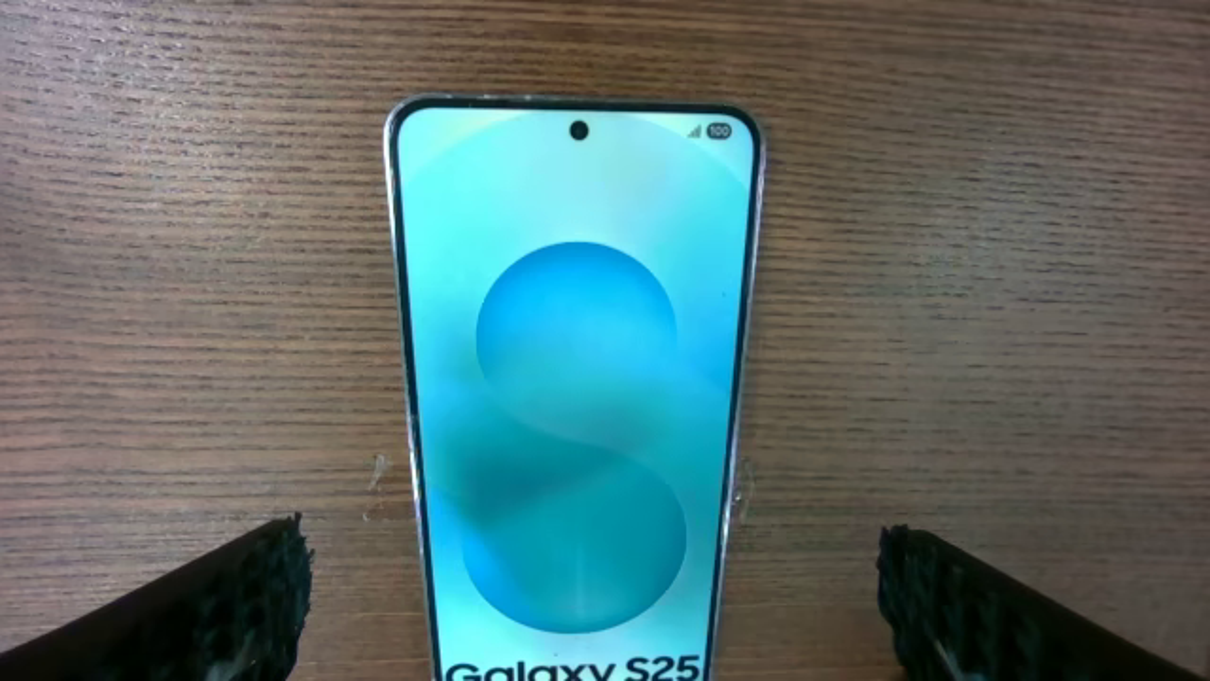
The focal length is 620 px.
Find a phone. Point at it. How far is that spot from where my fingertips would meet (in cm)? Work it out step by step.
Where the fingertips would meet: at (600, 559), depth ≈ 9.5 cm
Phone: at (577, 205), depth ≈ 11.7 cm
Forward = object depth - fingertip depth = 11.7 - 9.5 = 2.2 cm
Right of the fingertips ≈ -0.4 cm
Down from the fingertips ≈ -6.0 cm
Total distance = sqrt(forward^2 + right^2 + down^2) = sqrt(2.2^2 + (-0.4)^2 + (-6.0)^2) = 6.4 cm
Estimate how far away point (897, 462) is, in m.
0.153
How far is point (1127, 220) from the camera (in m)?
0.139
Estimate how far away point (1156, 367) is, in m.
0.152
